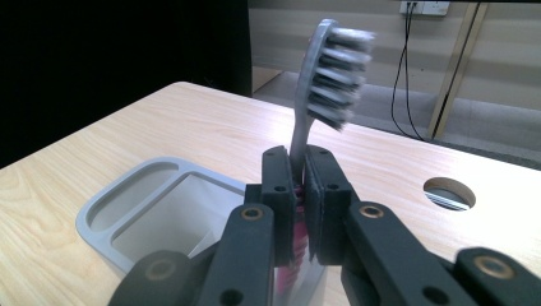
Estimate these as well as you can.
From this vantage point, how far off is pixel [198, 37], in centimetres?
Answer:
Somewhere near 141.4 cm.
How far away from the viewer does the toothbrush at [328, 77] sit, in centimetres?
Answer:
8.7 cm.
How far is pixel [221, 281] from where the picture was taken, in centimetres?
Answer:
It's 5.0 cm away.
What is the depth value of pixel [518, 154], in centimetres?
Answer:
I'd estimate 131.9 cm.
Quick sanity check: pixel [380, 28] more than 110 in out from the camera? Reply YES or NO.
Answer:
NO
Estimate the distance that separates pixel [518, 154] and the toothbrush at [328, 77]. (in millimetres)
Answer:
It comes to 1702 mm.
